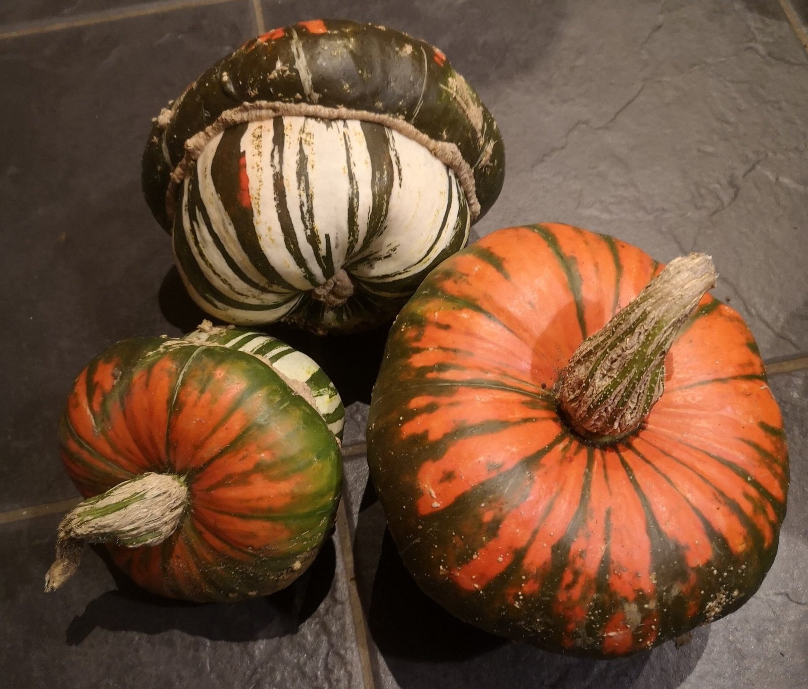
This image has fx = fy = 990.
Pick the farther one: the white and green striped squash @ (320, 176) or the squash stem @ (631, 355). the white and green striped squash
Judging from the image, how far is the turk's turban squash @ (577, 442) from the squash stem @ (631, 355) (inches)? approximately 2.6 inches
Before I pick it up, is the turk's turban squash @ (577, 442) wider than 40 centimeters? no
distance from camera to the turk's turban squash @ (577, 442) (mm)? approximately 508 millimeters
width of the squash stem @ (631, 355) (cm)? approximately 3.8 centimeters
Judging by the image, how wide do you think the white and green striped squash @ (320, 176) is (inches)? approximately 7.7 inches
